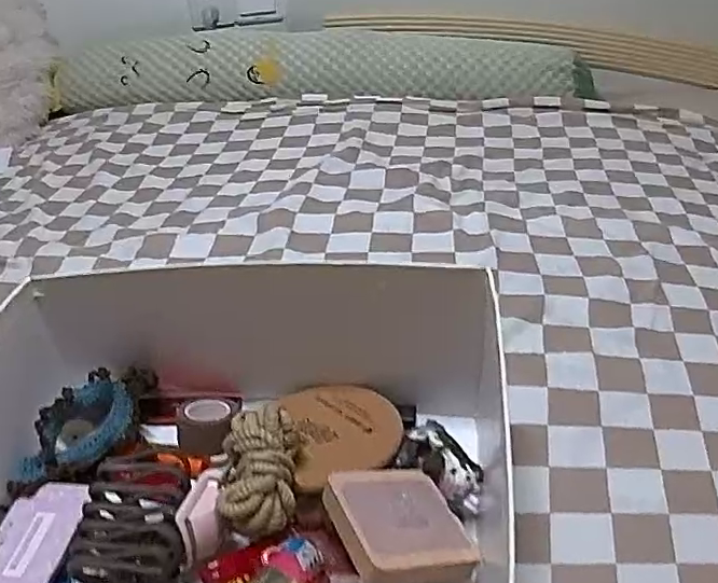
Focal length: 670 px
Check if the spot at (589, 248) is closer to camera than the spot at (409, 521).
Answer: No
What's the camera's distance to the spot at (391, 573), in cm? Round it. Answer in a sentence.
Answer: Seen from the camera, the spot at (391, 573) lies at a depth of 29 cm.
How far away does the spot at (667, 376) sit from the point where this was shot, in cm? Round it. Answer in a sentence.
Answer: The scene depth at the spot at (667, 376) is 47 cm.
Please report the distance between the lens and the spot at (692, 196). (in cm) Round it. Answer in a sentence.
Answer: The z-distance from the camera to the spot at (692, 196) is 74 cm.
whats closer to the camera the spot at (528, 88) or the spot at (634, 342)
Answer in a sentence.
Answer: Comparing the spot at (528, 88) with the spot at (634, 342), the nearer to the camera is the spot at (634, 342).
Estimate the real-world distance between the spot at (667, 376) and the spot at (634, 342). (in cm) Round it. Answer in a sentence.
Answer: The 3D distance between the spot at (667, 376) and the spot at (634, 342) comes to 4 cm.
